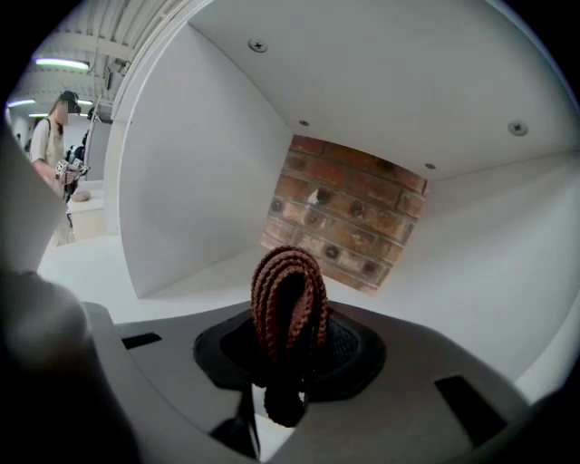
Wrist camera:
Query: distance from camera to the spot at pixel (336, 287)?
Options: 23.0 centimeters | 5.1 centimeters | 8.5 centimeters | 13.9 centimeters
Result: 23.0 centimeters
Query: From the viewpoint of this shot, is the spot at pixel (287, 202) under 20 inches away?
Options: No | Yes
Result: Yes
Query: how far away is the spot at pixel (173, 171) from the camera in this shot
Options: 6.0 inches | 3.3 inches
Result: 3.3 inches
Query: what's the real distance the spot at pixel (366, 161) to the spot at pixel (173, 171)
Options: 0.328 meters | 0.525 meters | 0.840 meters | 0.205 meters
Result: 0.328 meters
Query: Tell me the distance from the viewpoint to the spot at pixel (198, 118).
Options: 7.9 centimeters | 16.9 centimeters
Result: 7.9 centimeters
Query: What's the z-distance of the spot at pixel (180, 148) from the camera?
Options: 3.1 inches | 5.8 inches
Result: 3.1 inches
